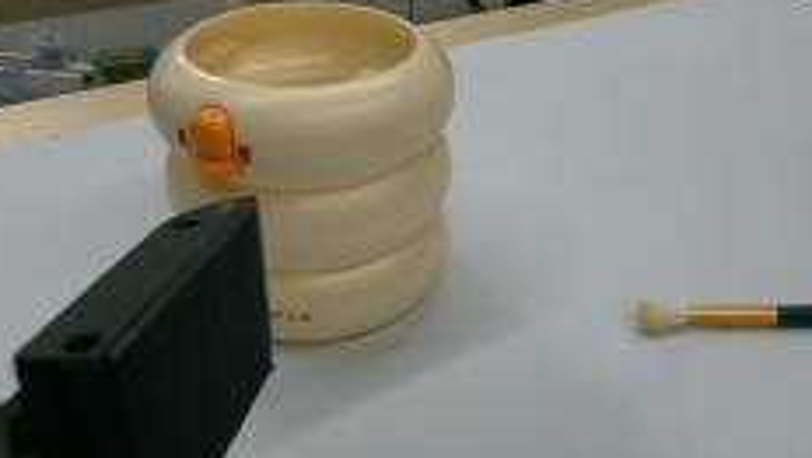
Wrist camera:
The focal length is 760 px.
[request] What's the actual width across the cream duck-shaped holder in millimetres? No need to be exact. Answer in JSON.
[reply] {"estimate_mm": 95}
[request] The cream duck-shaped holder — depth in millimetres? No need to be exact. Answer in JSON.
[reply] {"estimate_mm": 226}
[request] What's the distance to the brush from the camera position in millimetres? No need to be exact. Answer in JSON.
[reply] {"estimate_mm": 284}
